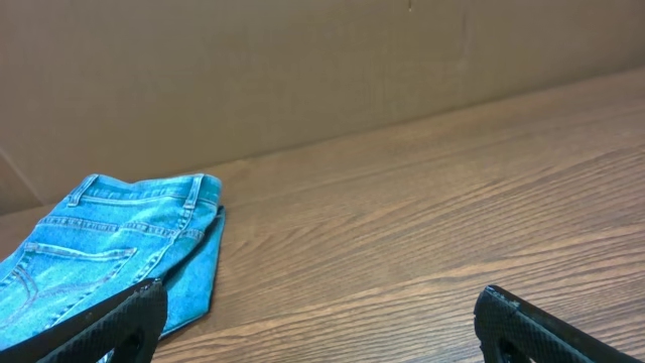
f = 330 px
Estimate how far from the lens the spot at pixel [85, 349] is.
0.064 meters.
Quick one: depth of the brown wall at [303, 71]?
0.551 meters.
Depth to the spot at pixel [196, 101], please.
0.549 meters.
How far from the camera would you say the spot at pixel [325, 263] is?
0.345 meters.
Using depth, how far is the brown wall at [303, 71] from the spot at pixel [325, 263]?
0.343 meters.
Which of these two is further from the camera: the spot at pixel [412, 211], the spot at pixel [219, 143]?
The spot at pixel [219, 143].
